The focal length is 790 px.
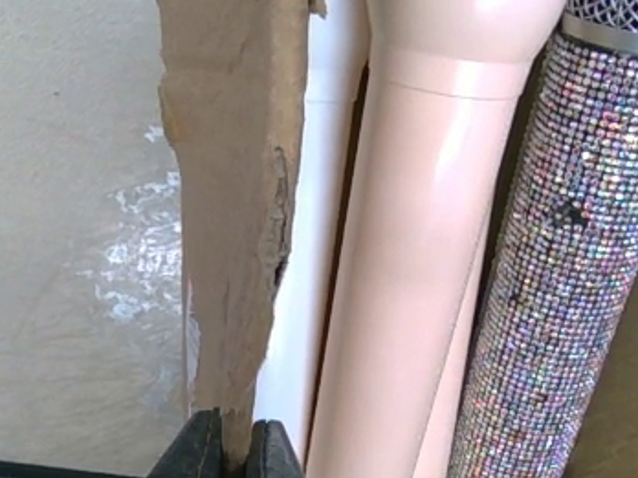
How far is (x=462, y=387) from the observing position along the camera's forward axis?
0.23 m

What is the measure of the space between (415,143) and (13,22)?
16.4 centimetres

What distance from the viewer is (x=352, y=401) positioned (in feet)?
0.66

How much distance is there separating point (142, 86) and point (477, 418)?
0.16m

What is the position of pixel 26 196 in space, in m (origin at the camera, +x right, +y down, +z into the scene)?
(-0.108, -0.015, 0.289)

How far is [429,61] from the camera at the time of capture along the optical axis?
16.8 cm

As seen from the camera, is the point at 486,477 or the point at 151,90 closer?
the point at 486,477

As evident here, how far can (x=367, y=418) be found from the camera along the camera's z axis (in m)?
0.20

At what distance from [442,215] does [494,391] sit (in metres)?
0.07

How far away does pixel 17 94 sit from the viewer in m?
0.28

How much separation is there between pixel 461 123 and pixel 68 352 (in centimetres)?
20.0

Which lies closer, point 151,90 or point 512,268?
point 512,268

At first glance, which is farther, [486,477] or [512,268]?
[486,477]

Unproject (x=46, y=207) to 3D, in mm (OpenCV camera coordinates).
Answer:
(-101, -11, 290)

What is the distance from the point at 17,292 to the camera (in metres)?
0.30

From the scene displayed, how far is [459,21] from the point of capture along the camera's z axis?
0.16 metres

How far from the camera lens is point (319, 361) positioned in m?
0.21
